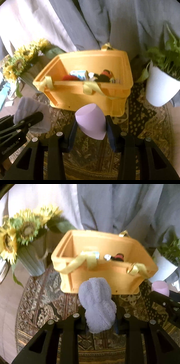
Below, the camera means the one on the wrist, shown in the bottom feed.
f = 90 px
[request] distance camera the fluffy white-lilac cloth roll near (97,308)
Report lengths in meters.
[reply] About 0.078m.
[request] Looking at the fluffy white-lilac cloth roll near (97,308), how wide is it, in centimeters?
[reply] About 3.1cm.
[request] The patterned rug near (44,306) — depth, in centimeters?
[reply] About 22.3cm.
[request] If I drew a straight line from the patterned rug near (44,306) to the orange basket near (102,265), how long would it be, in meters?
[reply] About 0.226m.
